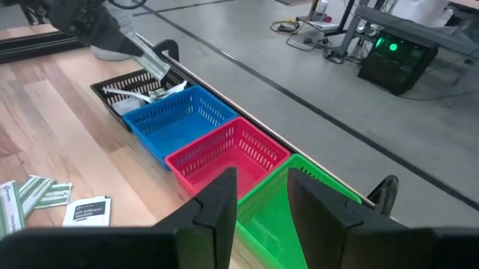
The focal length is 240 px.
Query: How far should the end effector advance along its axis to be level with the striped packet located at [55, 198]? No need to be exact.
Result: About 0.18 m
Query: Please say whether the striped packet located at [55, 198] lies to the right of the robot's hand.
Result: Nope
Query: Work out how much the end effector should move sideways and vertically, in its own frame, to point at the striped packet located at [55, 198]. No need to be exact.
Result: 0.26 m to the left and 0.14 m down
